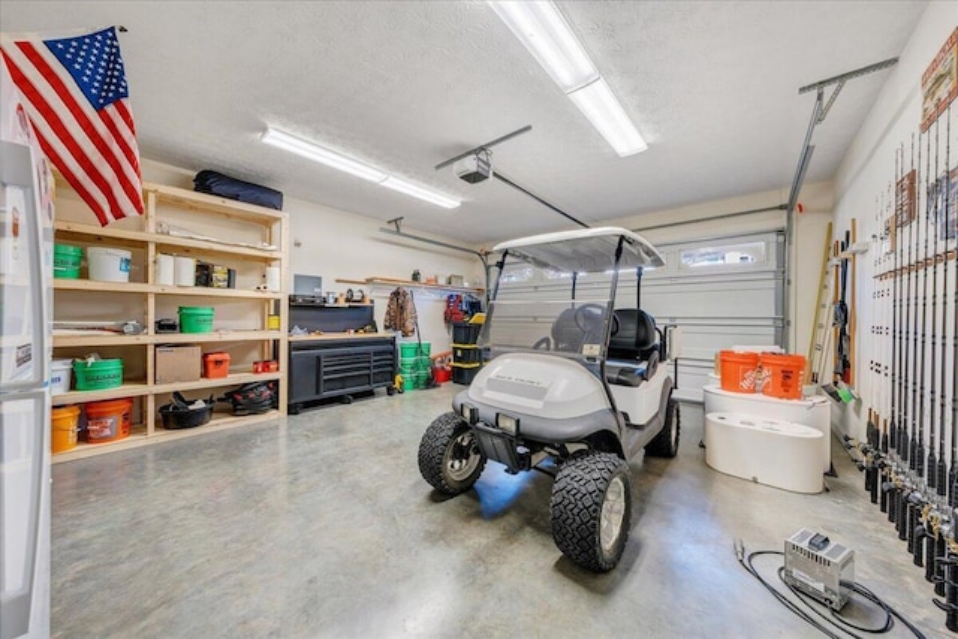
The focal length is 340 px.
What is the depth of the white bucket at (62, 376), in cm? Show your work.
Opposite edges: (61, 358), (60, 394)
Real size ≈ 35.3 cm
Apparent size = √((61 − 60)² + (394 − 358)²) = 36 px
Depth = focal length × real size ÷ apparent size = 340 × 35.3 ÷ 36 = 333.4 cm
